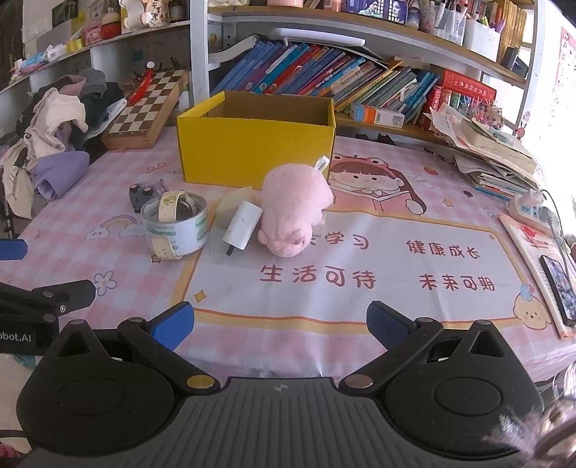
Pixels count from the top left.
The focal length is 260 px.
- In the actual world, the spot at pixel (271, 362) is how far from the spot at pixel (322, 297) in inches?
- Roughly 3.6 in.
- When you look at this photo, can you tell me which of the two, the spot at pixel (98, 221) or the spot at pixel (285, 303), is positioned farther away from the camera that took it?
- The spot at pixel (98, 221).
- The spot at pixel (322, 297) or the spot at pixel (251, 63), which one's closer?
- It's the spot at pixel (322, 297).
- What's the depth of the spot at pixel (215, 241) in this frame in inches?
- About 13.2 in.
